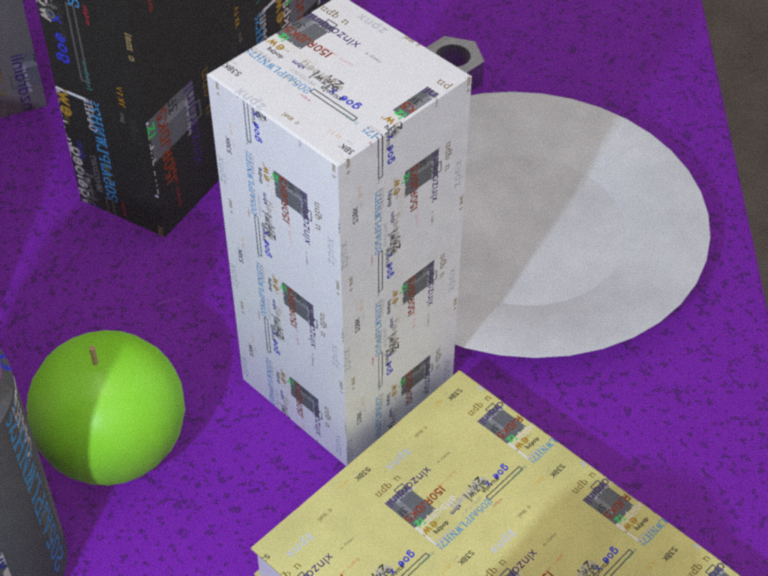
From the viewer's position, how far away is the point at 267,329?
2.022ft

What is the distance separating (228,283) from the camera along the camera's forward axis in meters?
0.710

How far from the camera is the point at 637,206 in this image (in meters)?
0.737

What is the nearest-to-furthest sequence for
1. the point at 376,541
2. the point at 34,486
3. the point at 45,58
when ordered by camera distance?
1. the point at 34,486
2. the point at 376,541
3. the point at 45,58

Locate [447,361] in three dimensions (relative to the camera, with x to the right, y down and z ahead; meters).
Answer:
(0.030, 0.034, 0.652)

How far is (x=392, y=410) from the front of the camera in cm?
63.8

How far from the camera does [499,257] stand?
0.717m

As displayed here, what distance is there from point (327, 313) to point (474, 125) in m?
0.243

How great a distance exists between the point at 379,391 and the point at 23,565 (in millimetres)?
167

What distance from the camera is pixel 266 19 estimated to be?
737 mm

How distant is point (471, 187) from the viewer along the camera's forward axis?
75.1 centimetres

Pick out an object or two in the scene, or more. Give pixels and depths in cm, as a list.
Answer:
- box (343, 219): 51.7 cm

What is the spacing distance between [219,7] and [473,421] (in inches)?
9.51

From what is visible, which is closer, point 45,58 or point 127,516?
point 127,516

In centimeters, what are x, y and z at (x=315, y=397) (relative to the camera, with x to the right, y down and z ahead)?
(-3.0, 4.9, 61.9)

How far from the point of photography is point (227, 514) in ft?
2.031

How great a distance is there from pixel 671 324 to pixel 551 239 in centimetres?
7.8

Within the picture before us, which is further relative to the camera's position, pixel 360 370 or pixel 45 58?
pixel 45 58
